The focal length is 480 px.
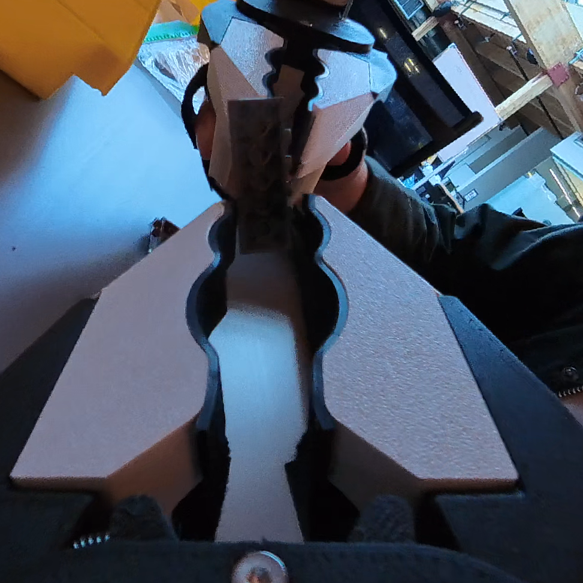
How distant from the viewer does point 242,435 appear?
22.4cm

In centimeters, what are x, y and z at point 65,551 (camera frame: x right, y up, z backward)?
(-2.7, -3.0, -5.9)

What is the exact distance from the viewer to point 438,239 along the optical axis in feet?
1.521

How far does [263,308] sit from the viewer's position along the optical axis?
0.313 metres

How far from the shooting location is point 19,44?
219 mm

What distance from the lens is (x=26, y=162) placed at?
20.9 centimetres

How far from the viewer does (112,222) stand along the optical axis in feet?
0.771

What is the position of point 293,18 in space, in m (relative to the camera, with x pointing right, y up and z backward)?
(0.000, 0.133, -0.220)

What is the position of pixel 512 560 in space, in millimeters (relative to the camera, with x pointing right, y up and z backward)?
(25, -30, -60)

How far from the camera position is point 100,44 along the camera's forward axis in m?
0.224

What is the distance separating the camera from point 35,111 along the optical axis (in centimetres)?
23.5

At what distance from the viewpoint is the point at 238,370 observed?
25.0 cm
